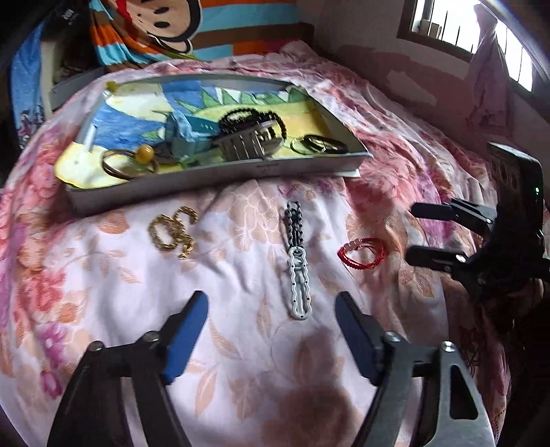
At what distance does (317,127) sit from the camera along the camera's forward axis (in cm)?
30.5

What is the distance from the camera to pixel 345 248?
0.630 feet

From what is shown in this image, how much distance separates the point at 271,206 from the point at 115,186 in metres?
0.137

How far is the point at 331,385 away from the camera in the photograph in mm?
89

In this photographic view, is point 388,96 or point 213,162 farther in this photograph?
point 388,96

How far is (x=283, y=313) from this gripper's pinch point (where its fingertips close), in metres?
0.017

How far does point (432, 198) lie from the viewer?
24.6 centimetres

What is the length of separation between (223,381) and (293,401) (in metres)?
0.040

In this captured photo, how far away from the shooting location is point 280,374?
0.329 feet

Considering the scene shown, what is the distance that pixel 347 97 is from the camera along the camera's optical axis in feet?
1.959

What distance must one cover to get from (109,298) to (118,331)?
23 mm

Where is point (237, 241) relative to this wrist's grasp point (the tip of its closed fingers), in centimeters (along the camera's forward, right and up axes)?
(2.6, -2.5, 3.3)

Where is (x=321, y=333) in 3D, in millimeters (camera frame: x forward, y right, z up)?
(118, 31, -57)

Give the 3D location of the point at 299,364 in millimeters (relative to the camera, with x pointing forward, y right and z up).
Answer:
(104, 16, -70)

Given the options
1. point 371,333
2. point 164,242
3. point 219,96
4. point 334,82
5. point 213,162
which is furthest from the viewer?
point 334,82

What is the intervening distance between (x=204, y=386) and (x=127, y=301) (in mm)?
70

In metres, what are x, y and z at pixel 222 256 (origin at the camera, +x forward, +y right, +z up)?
(0.147, -0.035, -0.012)

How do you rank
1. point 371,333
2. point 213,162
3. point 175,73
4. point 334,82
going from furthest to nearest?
point 334,82 > point 175,73 > point 213,162 > point 371,333

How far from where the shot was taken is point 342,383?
0.290ft

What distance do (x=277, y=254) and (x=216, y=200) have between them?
0.069 metres

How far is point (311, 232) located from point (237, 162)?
0.091 meters

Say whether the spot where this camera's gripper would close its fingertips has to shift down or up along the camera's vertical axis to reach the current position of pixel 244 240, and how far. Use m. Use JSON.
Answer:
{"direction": "up", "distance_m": 0.034}

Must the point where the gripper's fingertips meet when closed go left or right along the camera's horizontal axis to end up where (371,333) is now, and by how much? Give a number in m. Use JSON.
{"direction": "right", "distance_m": 0.041}

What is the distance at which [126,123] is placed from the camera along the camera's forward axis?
0.198 m

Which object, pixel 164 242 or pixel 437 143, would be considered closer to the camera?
pixel 164 242

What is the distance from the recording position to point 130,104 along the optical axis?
218mm

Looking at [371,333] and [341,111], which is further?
[341,111]
